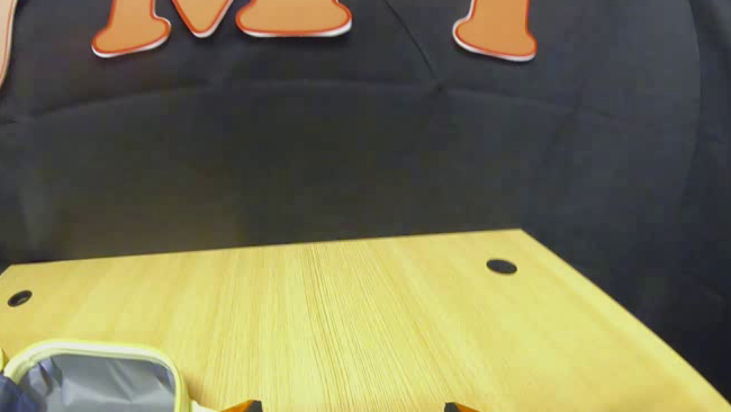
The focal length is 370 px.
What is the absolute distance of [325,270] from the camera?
531mm

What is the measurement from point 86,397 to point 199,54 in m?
0.502

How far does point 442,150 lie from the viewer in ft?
1.851

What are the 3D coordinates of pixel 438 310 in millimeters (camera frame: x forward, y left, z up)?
(446, -97, -153)

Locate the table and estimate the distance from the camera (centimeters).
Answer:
(358, 318), 42.6 centimeters

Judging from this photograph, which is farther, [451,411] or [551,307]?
[551,307]

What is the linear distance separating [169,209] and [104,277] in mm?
176

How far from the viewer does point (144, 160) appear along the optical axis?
48.4cm

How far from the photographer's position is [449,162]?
0.575 metres

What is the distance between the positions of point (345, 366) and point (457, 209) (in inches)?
14.68

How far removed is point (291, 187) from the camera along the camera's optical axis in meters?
0.548

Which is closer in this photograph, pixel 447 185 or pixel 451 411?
pixel 451 411

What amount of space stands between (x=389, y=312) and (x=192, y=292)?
0.924 feet

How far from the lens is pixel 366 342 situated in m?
0.382

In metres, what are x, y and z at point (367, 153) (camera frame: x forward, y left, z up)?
(0.545, -0.003, 0.091)

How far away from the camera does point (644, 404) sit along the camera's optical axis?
10.18 inches

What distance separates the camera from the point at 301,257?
1.867 feet

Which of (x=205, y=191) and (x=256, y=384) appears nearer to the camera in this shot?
(x=256, y=384)
